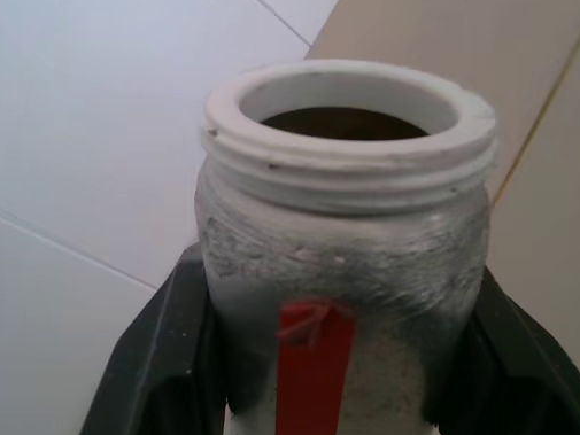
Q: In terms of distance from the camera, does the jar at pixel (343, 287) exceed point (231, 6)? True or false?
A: False.
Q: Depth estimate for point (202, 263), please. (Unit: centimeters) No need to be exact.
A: It's 7 centimeters away.
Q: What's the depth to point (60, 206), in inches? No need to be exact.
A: Its depth is about 22 inches.
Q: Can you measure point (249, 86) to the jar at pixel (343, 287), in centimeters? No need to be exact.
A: About 3 centimeters, straight-line.
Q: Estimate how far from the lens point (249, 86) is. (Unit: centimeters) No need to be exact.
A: Point (249, 86) sits about 6 centimeters away.
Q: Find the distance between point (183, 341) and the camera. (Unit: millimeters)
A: Close to 60 millimeters.
